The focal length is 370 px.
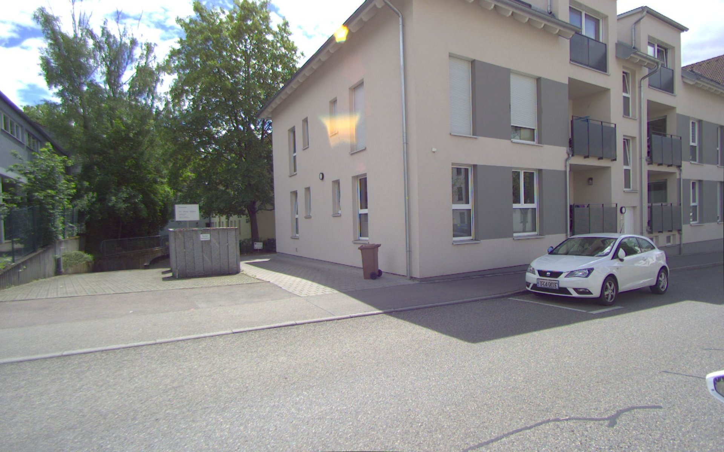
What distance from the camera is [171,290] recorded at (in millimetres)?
8122

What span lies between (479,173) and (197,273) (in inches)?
359

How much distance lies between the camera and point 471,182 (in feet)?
35.6

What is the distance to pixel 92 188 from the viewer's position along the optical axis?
75.0ft

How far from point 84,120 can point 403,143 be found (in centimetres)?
2828

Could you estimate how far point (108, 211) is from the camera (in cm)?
2279

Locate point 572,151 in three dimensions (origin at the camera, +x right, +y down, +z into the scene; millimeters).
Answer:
(7421, -2659, 13255)

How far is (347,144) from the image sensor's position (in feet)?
41.7

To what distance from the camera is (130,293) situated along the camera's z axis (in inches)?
302

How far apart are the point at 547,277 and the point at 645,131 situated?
12.1 metres

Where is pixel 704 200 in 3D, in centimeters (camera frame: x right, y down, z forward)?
(1779, -139, 1942)

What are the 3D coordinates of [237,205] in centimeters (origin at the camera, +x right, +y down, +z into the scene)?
(-898, -158, 2619)

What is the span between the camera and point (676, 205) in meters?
17.4

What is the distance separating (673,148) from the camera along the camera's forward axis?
17060 millimetres

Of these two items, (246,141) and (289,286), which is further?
(246,141)

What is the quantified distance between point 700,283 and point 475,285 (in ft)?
20.3

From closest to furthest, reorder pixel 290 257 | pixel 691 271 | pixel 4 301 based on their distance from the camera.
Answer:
pixel 4 301, pixel 691 271, pixel 290 257

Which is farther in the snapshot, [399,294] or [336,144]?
[336,144]

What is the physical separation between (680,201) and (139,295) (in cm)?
2238

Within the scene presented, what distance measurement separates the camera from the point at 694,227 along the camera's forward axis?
1875cm

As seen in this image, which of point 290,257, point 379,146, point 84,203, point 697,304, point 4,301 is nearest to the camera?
point 4,301

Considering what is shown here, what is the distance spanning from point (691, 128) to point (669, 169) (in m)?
3.58

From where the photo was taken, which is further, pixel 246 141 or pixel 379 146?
pixel 246 141
